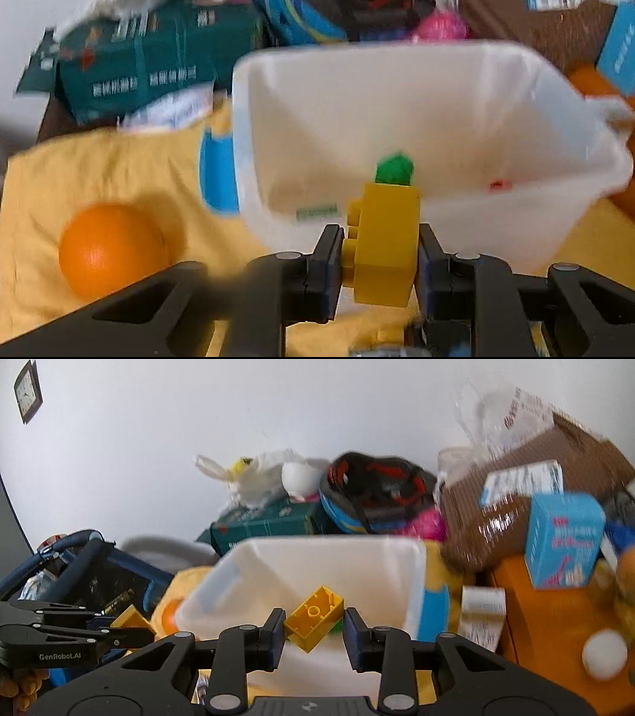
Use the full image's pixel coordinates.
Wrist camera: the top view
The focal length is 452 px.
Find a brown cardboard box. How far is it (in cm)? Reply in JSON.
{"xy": [559, 7], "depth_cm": 52.1}
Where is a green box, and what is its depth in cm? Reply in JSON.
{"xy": [160, 56], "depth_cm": 48.7}
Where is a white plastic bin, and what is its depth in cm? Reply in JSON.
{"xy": [582, 189], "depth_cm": 27.9}
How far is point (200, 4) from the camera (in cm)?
55.1
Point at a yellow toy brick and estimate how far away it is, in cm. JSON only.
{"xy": [382, 240], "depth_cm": 13.3}
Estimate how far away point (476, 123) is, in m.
0.46
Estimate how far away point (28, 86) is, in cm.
44.1
